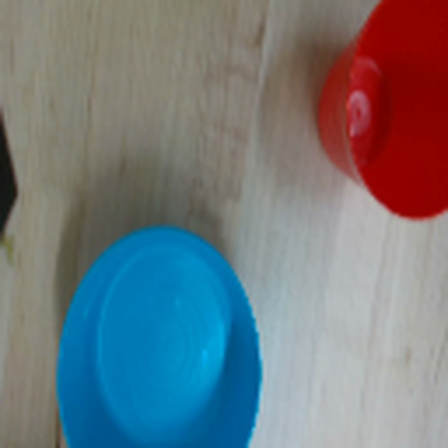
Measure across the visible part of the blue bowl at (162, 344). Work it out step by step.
True size ≈ 12.0 cm
Edges: (61, 337), (257, 337)
Apparent size = 257 - 61 = 196 px
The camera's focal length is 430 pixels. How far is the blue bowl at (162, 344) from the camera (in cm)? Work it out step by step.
Depth = focal length · true size / apparent size = 430 · 12.0 / 196 = 26.3 cm
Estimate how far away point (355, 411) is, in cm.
30.1
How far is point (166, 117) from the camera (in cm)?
28.1
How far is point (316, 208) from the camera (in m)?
0.292
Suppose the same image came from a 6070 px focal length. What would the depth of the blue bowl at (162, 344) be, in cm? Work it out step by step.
Depth = focal length · true size / apparent size = 6070 · 12.0 / 196 = 371.6 cm
